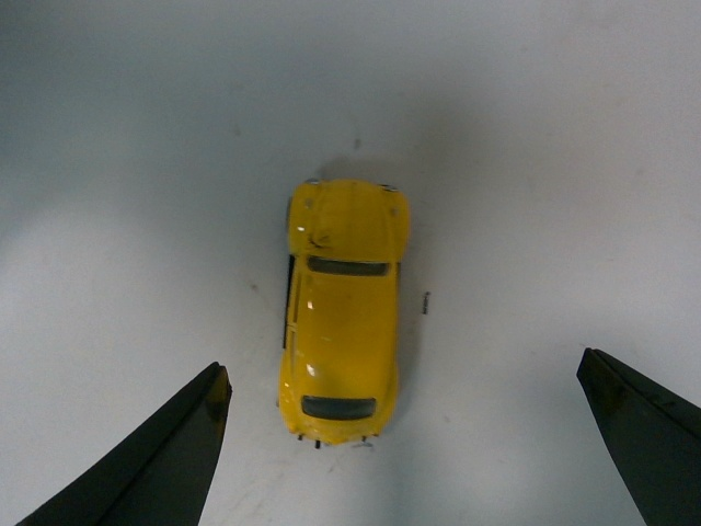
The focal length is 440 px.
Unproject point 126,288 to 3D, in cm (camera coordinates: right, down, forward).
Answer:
(-8.9, 0.8, 17.3)

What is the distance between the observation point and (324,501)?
178mm

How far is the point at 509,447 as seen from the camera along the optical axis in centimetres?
18.8

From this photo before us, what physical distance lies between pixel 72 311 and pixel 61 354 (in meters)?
0.02

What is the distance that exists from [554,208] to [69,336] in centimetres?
21.2

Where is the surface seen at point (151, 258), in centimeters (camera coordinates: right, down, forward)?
(-8.0, -0.4, 17.4)

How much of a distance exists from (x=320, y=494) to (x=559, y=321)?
0.418ft

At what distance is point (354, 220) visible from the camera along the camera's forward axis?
0.15 m

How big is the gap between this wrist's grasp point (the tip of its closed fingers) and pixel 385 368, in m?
0.05

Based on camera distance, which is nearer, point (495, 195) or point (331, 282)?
point (331, 282)

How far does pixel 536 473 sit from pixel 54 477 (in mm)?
197

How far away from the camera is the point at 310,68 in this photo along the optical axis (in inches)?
7.38

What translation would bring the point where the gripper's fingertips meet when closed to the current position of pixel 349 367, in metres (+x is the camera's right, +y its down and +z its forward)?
(-0.008, 0.010, 0.041)

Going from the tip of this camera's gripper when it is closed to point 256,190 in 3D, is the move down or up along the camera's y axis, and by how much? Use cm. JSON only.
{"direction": "up", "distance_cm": 5.5}

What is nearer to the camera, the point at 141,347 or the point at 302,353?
the point at 302,353

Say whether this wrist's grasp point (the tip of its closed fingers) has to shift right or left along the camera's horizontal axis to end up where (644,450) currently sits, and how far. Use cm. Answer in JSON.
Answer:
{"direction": "right", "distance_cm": 4.8}

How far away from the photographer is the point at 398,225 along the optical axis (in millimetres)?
157

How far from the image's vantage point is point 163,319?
173mm

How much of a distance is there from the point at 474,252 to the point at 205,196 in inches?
4.61

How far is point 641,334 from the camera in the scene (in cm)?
19.9

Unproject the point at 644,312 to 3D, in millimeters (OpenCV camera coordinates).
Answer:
(136, 21, 200)

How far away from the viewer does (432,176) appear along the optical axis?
0.19m

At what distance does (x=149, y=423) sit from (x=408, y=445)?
0.13 m

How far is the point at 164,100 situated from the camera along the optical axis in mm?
180

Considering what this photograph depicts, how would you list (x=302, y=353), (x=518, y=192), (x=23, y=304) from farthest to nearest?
(x=518, y=192), (x=23, y=304), (x=302, y=353)

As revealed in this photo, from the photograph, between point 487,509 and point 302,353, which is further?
point 487,509

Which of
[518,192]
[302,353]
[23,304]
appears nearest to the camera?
[302,353]
